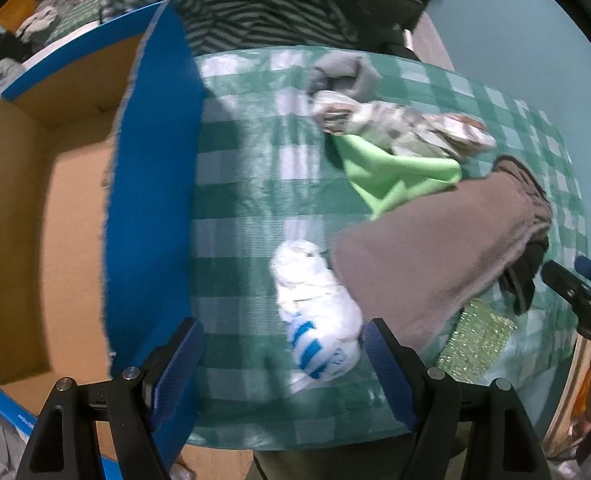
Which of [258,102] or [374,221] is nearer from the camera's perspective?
[374,221]

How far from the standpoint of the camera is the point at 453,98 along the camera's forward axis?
22.1 cm

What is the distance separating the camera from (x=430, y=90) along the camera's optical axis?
219 mm

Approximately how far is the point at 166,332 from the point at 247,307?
69 millimetres

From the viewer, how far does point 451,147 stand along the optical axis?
0.485ft

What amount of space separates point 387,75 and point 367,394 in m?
0.306

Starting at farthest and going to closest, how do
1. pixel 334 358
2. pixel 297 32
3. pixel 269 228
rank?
pixel 297 32 → pixel 269 228 → pixel 334 358

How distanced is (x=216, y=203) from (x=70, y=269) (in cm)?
17.0

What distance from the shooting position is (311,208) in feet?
0.651

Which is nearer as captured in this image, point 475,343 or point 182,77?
point 182,77

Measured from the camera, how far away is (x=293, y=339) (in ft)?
0.480

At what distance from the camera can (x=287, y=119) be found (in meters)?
0.206

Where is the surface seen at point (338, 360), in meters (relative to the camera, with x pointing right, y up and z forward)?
(0.026, -0.072, 0.140)

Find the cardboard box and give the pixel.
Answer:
(45, 229)

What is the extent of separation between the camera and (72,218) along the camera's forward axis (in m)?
0.187

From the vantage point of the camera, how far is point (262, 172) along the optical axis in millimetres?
200

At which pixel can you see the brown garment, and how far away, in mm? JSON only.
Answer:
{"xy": [431, 258], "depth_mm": 157}

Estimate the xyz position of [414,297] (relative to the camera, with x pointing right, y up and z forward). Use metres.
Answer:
(0.083, -0.039, 0.162)

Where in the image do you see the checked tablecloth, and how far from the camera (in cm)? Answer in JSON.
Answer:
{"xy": [242, 203], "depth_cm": 19.6}

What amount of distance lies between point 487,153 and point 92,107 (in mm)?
430
